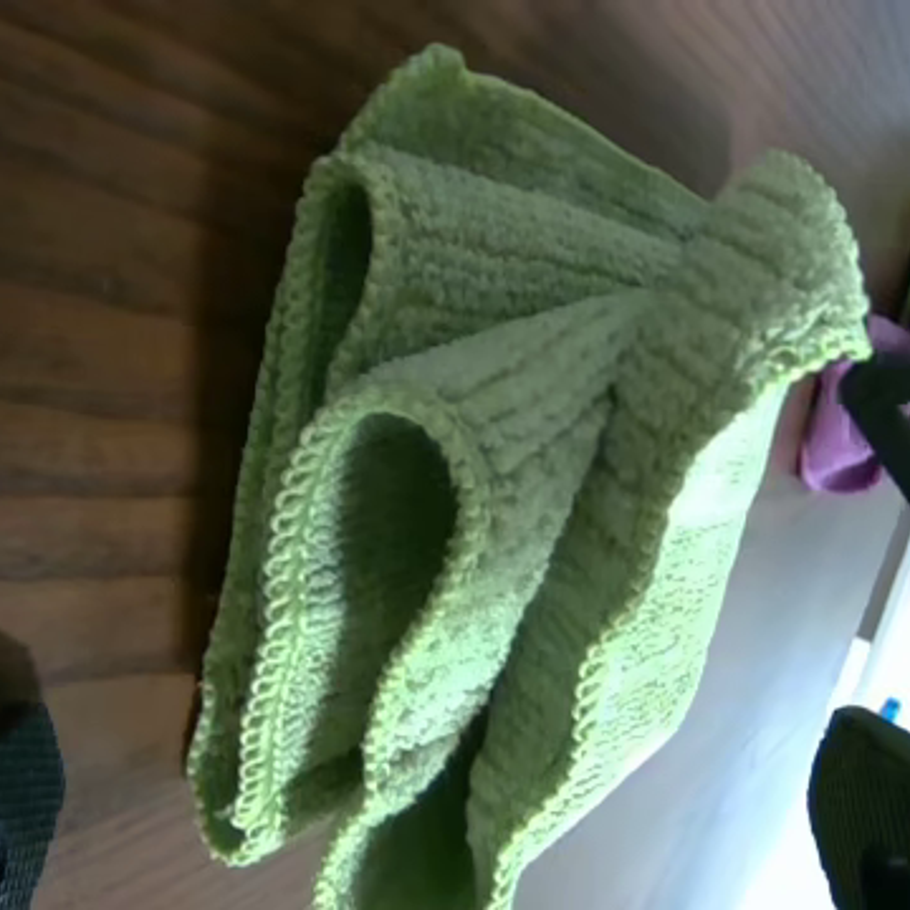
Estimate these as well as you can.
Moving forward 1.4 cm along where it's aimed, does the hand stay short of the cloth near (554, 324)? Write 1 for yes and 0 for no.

1

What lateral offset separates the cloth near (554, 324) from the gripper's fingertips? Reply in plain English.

Measured left/right from the fingertips, the cloth near (554, 324) sits 0.017 m to the right.

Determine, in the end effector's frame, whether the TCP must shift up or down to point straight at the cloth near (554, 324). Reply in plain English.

For pointing at the cloth near (554, 324), the required vertical shift in the gripper frame is up.

